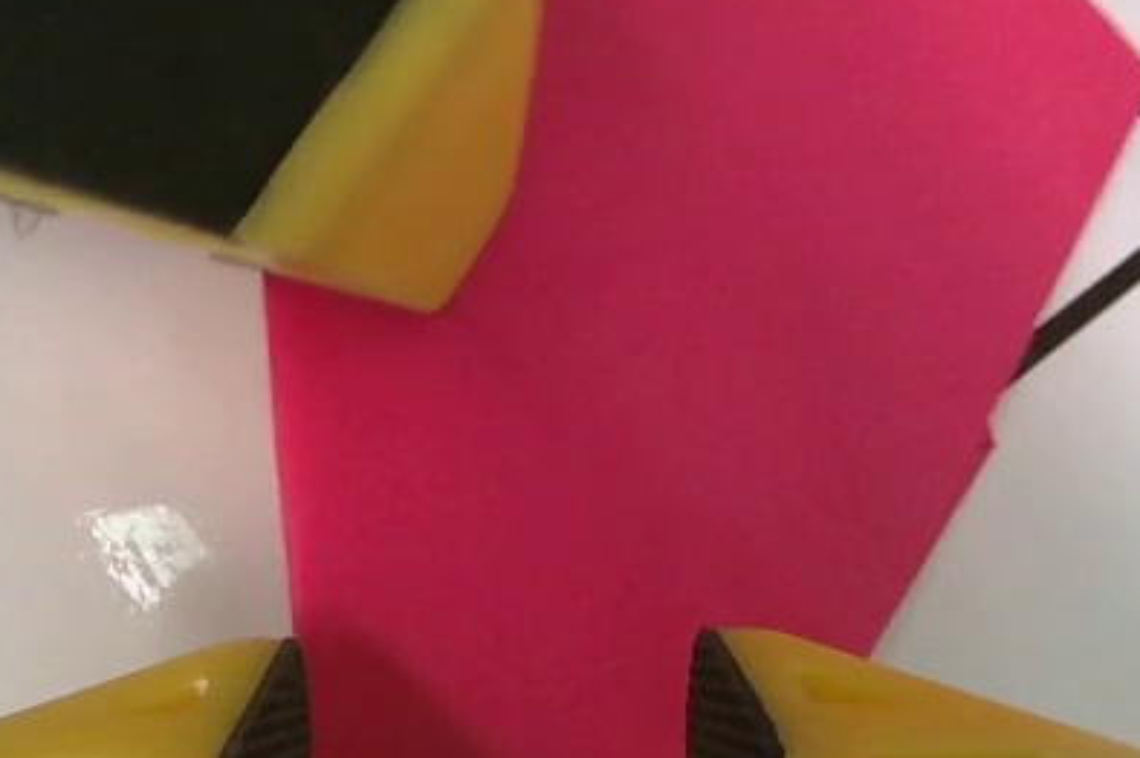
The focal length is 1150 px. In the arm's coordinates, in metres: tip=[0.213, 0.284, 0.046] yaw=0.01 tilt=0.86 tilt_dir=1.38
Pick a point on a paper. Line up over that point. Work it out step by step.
Paper: at (828, 120)
Where the gripper would land: (429, 704)
Error right in the picture ≈ 0.056 m
Error up in the picture ≈ 0.077 m
Picture right, in the arm's axes = (cos(yaw), sin(yaw)) = (cos(0.01), sin(0.01)) = (1.000, 0.010)
Picture up, in the arm's axes = (-sin(yaw), cos(yaw)) = (-0.010, 1.000)
Move = error right · picture right + error up · picture up = 0.056 · (1.000, 0.010) + 0.077 · (-0.010, 1.000) = (0.055, 0.078) m
New position = tip + move = (0.213, 0.284) + (0.055, 0.078) = (0.268, 0.362) m
Length of the move = √(0.055² + 0.078²) = 0.095 m
Lined up to begin with (within 0.02 m)? 0.095 ≥ 0.02, so no
